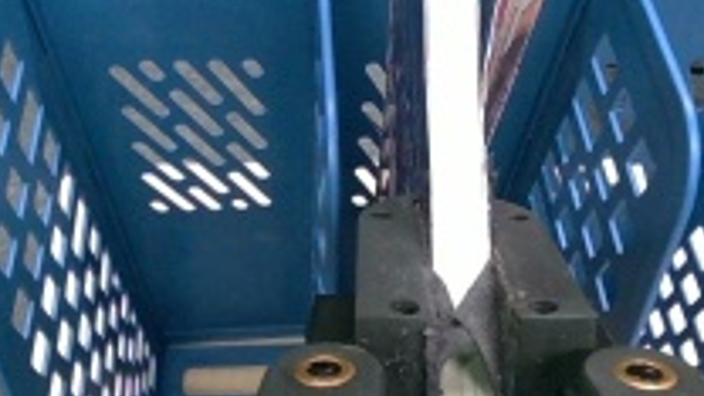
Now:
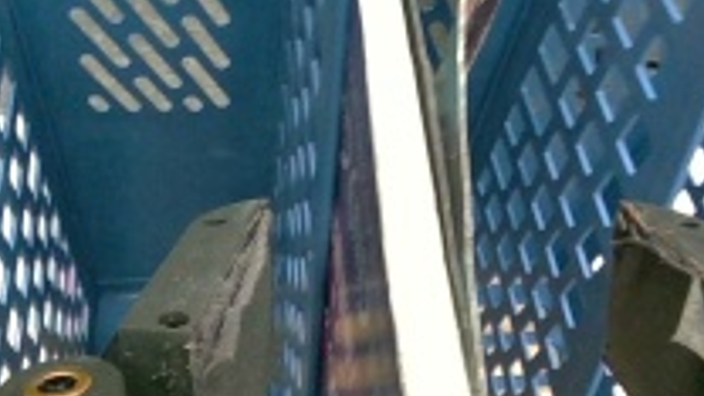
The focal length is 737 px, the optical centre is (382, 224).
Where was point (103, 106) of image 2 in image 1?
[163, 208]
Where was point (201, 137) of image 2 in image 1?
[247, 227]
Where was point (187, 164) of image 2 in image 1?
[237, 247]
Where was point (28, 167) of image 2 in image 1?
[100, 269]
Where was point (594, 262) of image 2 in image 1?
hidden
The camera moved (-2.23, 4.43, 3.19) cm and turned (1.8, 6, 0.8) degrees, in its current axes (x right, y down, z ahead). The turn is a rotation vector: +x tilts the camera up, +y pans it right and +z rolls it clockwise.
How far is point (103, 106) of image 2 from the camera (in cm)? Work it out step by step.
In image 1: (163, 208)
Lens distortion: small
Corrected for the turn = (163, 208) rotated by (-1.8, -6, -0.8) degrees = (76, 235)
Shift in y = 235 - 106 = 129 px
Pixels from centre = 235 - 224 = 11 px
Depth = (focal length * move down - pixels from centre * move ahead) / shift = (737 * 4.43 - 11 * 3.19) / 129 = (3264.91 - 35.09) / 129 = 3229.82 / 129 = 25.0 cm
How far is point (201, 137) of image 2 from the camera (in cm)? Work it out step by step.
In image 1: (247, 227)
Lens distortion: small
Corrected for the turn = (247, 227) rotated by (-1.8, -6, -0.8) degrees = (165, 253)
Shift in y = 253 - 137 = 116 px
Pixels from centre = 253 - 224 = 29 px
Depth = (focal length * move down - pixels from centre * move ahead) / shift = (737 * 4.43 - 29 * 3.19) / 116 = (3264.91 - 92.51) / 116 = 3172.4 / 116 = 27.3 cm
